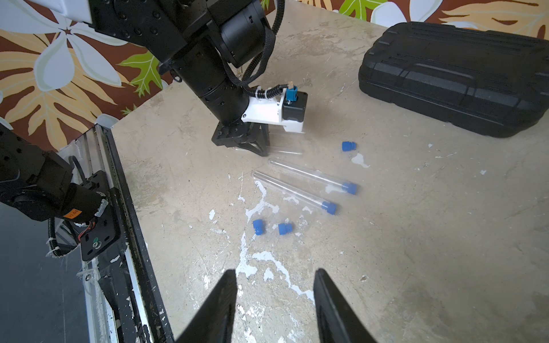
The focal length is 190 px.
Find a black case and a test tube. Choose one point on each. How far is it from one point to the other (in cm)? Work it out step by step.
Black case: pixel (469, 77), depth ≈ 27.3 cm
Test tube: pixel (311, 199), depth ≈ 31.6 cm
Gap across the image ≈ 27.4 cm
Depth gap = 31.6 - 27.3 = 4.3 cm
Distance = sqrt(gap across the image^2 + depth gap^2) = sqrt(27.4^2 + 4.3^2) = 27.7 cm
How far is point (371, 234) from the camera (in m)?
0.272
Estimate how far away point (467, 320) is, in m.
0.210
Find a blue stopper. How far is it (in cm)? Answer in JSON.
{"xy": [347, 145], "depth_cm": 33.4}
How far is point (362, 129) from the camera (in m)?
0.356
